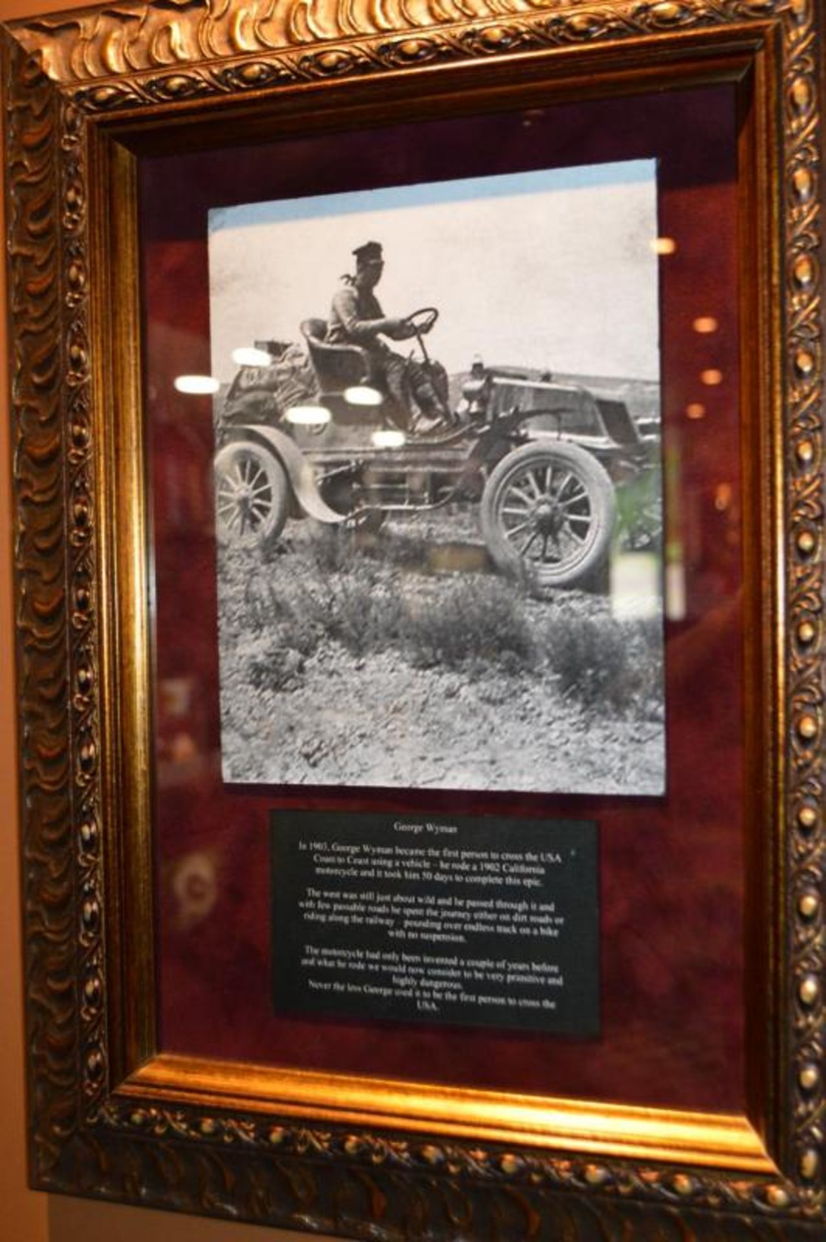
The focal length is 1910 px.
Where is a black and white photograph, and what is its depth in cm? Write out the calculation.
Location: (442, 483)
Edges: (437, 786), (452, 180)
Size in pixels = √((452 - 437)² + (786 - 180)²) = 606 px
True size ≈ 28.4 cm
Depth = focal length × true size / size in pixels = 1910 × 28.4 / 606 = 89.5 cm
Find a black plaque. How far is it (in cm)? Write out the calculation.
Location: (437, 920)
Edges: (273, 903), (596, 935)
Size in pixels = √((596 - 273)² + (935 - 903)²) = 325 px
True size ≈ 15.4 cm
Depth = focal length × true size / size in pixels = 1910 × 15.4 / 325 = 90.5 cm
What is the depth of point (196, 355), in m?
0.941
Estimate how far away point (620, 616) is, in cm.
87.3
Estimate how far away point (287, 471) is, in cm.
92.1
